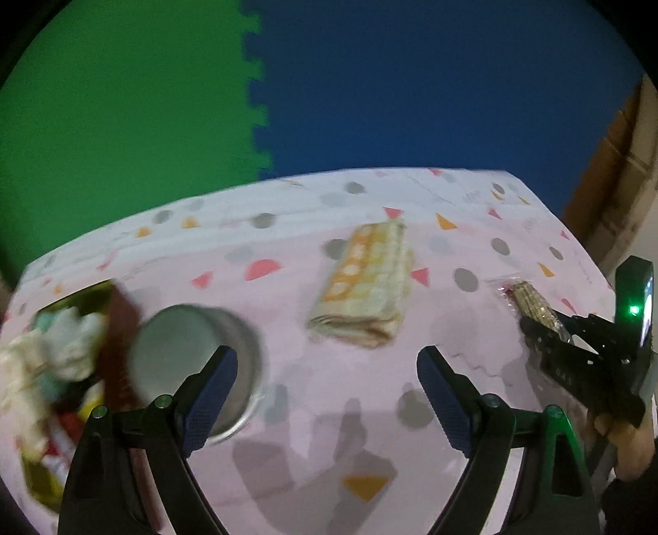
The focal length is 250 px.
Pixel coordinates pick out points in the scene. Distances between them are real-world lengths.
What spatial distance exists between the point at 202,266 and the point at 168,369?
142mm

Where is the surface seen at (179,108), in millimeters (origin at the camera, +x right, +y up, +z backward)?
(-208, 241, -253)

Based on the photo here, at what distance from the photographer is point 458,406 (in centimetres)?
6.8

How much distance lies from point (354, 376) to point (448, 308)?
11.7cm

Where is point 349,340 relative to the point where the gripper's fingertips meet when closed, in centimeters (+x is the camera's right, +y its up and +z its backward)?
(1.9, -1.6, -7.8)

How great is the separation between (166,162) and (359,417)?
413mm

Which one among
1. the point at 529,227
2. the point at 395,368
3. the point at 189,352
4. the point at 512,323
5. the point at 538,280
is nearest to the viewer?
the point at 189,352

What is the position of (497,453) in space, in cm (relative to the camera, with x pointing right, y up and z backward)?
(4.5, -4.6, -4.4)

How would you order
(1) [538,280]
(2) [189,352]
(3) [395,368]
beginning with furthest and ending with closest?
1. (1) [538,280]
2. (3) [395,368]
3. (2) [189,352]

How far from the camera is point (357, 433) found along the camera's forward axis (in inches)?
6.32

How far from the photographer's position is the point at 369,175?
378mm

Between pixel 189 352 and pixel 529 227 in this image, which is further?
pixel 529 227

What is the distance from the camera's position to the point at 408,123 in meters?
0.349

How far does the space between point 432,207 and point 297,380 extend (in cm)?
29.3

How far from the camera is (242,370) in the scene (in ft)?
0.564

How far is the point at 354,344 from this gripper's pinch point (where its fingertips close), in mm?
81

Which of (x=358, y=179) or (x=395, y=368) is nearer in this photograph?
(x=395, y=368)

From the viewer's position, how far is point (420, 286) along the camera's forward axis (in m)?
0.246

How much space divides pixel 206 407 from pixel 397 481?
0.486 feet

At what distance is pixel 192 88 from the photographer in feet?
0.779

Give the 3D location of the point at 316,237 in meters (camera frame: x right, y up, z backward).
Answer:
(-0.013, 0.048, -0.288)

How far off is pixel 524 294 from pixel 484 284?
0.172 ft

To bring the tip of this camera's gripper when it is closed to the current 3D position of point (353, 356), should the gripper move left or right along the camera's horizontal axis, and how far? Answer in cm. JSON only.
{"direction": "right", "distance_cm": 2.1}

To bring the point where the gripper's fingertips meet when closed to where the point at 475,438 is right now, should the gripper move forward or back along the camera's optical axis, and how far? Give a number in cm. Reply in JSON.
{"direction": "back", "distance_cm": 7.5}

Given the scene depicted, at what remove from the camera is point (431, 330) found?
21.4 cm

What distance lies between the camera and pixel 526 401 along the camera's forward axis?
0.528 feet
